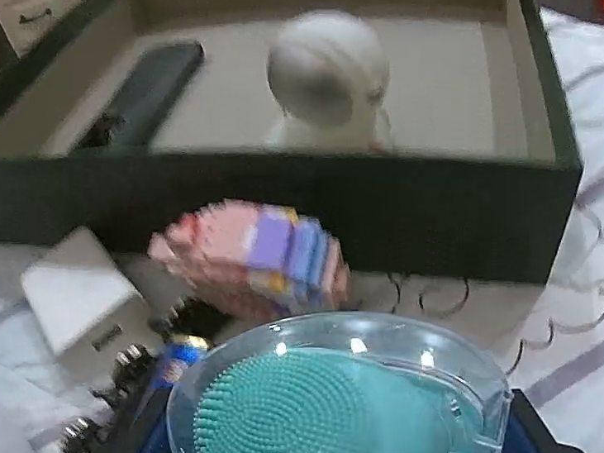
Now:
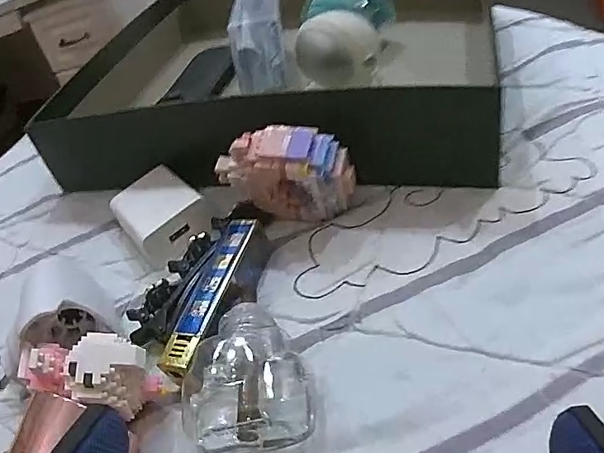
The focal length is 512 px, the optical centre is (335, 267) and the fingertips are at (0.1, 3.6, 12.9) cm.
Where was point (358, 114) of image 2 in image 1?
[358, 186]
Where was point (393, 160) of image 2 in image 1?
[406, 249]
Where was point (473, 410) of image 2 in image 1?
out of view
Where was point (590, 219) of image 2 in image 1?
out of view
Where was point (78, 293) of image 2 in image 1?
out of view
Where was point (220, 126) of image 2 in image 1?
[159, 189]
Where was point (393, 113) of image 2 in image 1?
[415, 190]
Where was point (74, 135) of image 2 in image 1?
out of view
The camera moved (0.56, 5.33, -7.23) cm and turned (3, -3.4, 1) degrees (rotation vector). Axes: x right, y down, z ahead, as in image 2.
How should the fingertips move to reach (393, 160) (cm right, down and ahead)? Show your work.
Same point in image 1: (406, 249)
Lens distortion: small
With the camera's turn undone = (406, 249) rotated by (-3, 3.4, -1) degrees = (437, 274)
Shift in y = 274 - 160 = 114 px
Pixels from centre = 274 - 267 = 7 px
Depth = (focal length · move down - pixels from centre · move ahead) / shift = (512 · 5.33 - 7 · (-7.23)) / 114 = (2728.96 - (-50.61)) / 114 = 2779.57 / 114 = 24.4 cm
Right of the camera = (x - centre x) · depth / focal length = (393 - 335) · 24.4 / 512 = 2.8 cm
Down from the camera = (y - centre y) · depth / focal length = (160 - 267) · 24.4 / 512 = -5.1 cm
Offset = (right, down, depth) - fingertips = (2.8, -5.1, 24.4) - (0.1, 3.6, 12.9) = (2.7, -8.7, 11.5) cm
Between the fingers? no
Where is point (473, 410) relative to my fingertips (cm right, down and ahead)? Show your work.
Same point in image 1: out of view, so can't triangulate
Estimated depth ≈ 16.7 cm
Right of the camera ≈ 4.7 cm
Down from the camera ≈ 4.9 cm
Offset = (right, down, depth) - fingertips = (4.7, 4.9, 16.7) - (0.1, 3.6, 12.9) = (4.6, 1.3, 3.8) cm
Between the fingers? no
